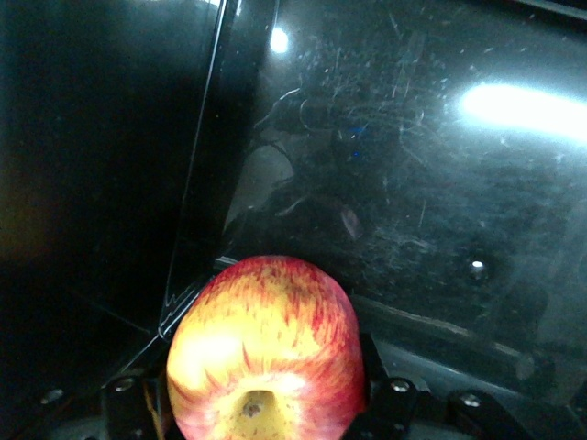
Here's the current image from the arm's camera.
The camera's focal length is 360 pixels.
How far is the point at (422,217) to the point at (46,113), in cm? Answer: 14.7
Given 40 centimetres, is the point at (144,356) nearer the camera than that? Yes or no? Answer: Yes.
Tell me which of the point at (308,184) and the point at (46,113) sits nearer to the lens. Answer: point at (46,113)
How much distance separates the camera from the point at (568,140), in cm? Answer: 14.5
I need to know which of the point at (468,352) and the point at (513,18) is farther from the camera. Answer: point at (468,352)
What distance separates the point at (422,217) from the camera, in cm? Answer: 16.6
